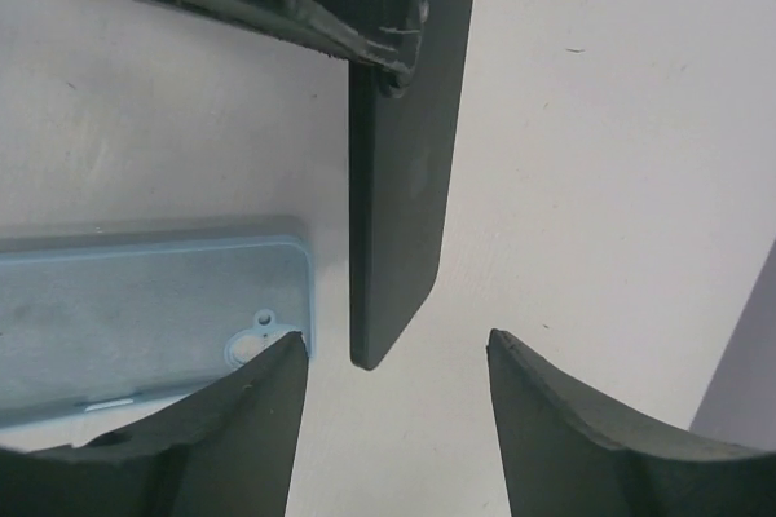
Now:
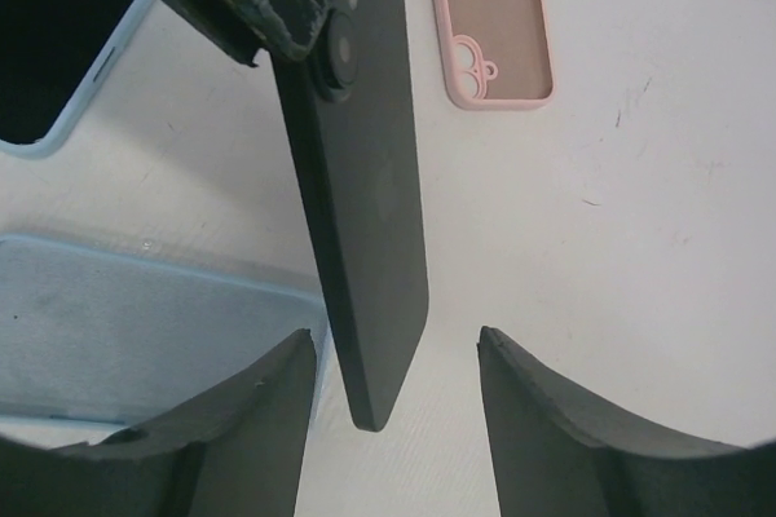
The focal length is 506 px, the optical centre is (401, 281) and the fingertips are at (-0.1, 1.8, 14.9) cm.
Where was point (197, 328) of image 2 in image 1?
[181, 298]
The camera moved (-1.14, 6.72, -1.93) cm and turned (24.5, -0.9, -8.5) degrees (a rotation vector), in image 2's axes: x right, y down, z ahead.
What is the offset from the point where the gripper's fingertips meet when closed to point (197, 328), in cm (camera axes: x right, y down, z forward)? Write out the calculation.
Match in image 1: (181, 298)
Lens distortion: small
With the camera's turn undone = (181, 298) rotated by (-24.5, 0.9, 8.5) degrees = (152, 493)
Parallax in y = 493 − 328 = 165 px
Pixels from centre = 493 − 281 = 212 px
Depth = (focal length × move down − pixels from centre × move ahead) / parallax = (506 × 6.72 − 212 × (-1.93)) / 165 = (3400.32 − (-409.16)) / 165 = 3809.48 / 165 = 23.1 cm
Right of the camera = (x − centre x) × depth / focal length = (197 − 401) × 23.1 / 506 = -9.3 cm
Down from the camera = (y − centre y) × depth / focal length = (328 − 281) × 23.1 / 506 = 2.1 cm
Offset = (right, down, depth) − fingertips = (-9.3, 2.1, 23.1) − (-0.1, 1.8, 14.9) = (-9.2, 0.3, 8.2) cm
Between the fingers? no
